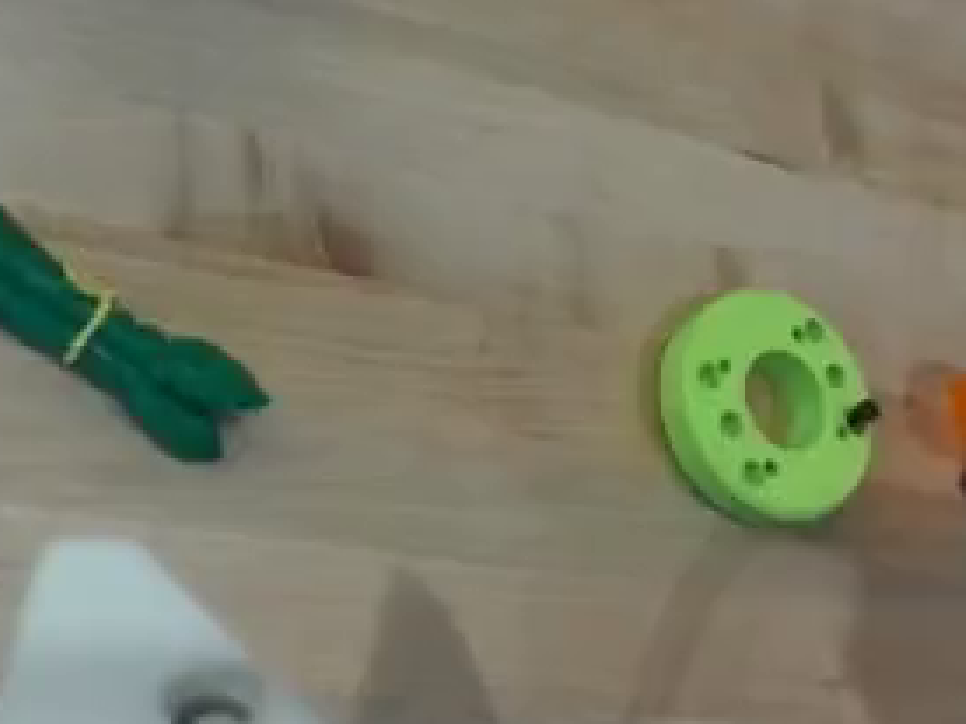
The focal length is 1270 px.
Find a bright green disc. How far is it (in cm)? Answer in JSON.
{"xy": [757, 337], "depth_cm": 47.4}
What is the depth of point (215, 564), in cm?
38.5
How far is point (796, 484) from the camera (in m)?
0.463
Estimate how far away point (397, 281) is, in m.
0.438
